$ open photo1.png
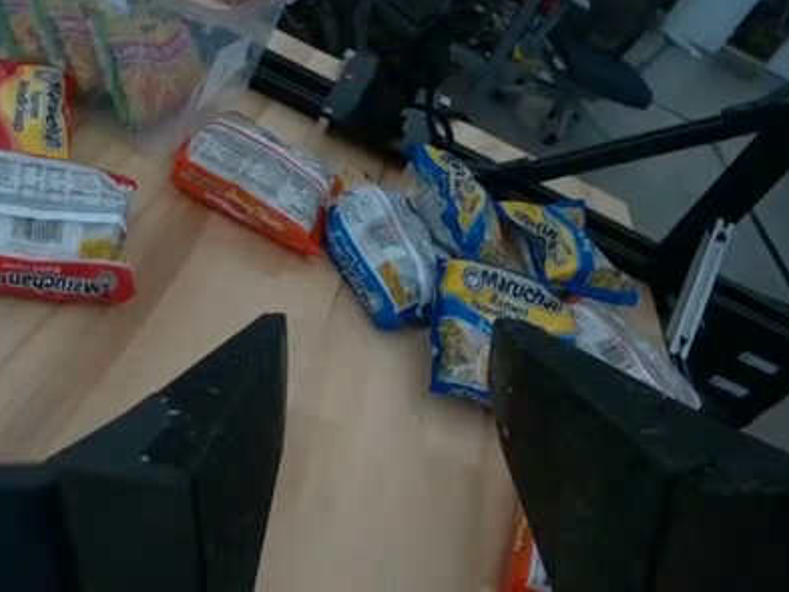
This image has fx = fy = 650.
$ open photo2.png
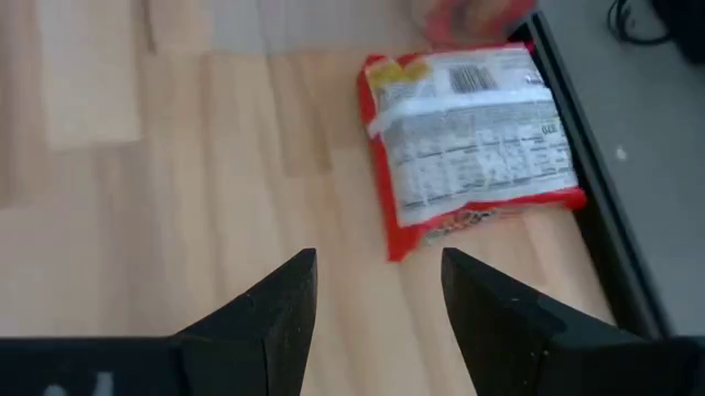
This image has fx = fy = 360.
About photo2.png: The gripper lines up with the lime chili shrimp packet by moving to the right.
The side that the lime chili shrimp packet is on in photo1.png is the left.
